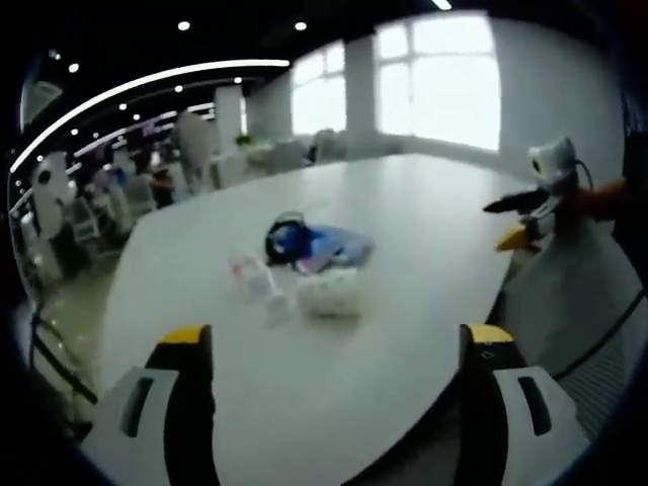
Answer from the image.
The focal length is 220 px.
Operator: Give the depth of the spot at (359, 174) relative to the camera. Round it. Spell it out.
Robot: One hundred eight centimetres.
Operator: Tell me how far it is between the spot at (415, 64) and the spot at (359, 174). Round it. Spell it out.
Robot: Two hundred twenty-two centimetres.
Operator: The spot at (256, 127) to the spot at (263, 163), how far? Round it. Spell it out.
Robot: Two hundred ninety-three centimetres.
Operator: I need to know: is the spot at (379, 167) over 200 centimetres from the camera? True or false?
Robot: False.
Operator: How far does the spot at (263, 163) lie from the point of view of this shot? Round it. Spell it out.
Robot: Three hundred thirty-eight centimetres.
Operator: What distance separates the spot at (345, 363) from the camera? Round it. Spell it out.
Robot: Twenty-three centimetres.
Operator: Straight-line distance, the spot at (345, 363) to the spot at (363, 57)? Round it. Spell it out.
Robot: Three hundred fifty-nine centimetres.
